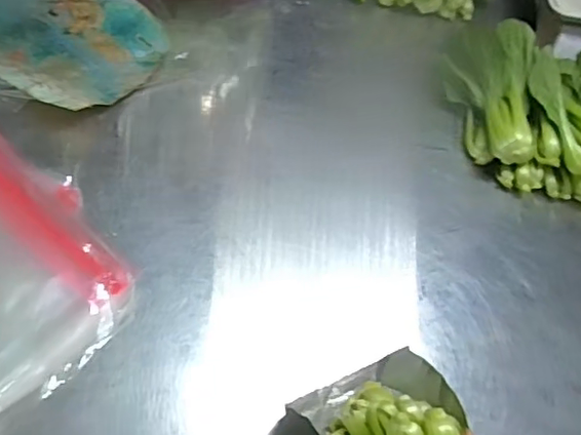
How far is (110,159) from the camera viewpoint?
27.85 inches

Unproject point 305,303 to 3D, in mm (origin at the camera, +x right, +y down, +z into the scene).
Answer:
(16, 96, 671)

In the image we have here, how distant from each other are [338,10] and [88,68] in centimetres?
40.3

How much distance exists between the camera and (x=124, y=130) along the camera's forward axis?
72.9 centimetres

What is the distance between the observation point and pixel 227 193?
708 mm

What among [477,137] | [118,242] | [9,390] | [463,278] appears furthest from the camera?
[477,137]

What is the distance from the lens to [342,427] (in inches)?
22.04

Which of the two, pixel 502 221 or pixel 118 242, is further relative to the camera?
pixel 502 221

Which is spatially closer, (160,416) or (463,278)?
(160,416)

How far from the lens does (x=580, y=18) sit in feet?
2.653

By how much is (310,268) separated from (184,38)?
17.01 inches

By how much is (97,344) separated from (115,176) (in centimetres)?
20.7

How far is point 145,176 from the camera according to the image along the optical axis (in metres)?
0.698

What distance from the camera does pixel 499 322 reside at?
69.2 cm

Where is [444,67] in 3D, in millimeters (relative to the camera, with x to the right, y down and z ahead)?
(217, -213, 841)

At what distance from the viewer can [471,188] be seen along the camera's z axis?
0.774 metres

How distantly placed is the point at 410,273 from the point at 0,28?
24.58 inches

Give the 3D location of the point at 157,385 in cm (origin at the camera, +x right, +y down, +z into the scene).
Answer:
(-13.1, 16.4, 57.7)

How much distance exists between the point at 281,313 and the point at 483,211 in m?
0.297

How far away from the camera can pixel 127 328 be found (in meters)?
0.600

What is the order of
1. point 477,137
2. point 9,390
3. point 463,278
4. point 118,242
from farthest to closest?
point 477,137 > point 463,278 > point 118,242 > point 9,390

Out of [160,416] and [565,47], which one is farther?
[565,47]

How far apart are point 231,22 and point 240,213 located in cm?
35.1
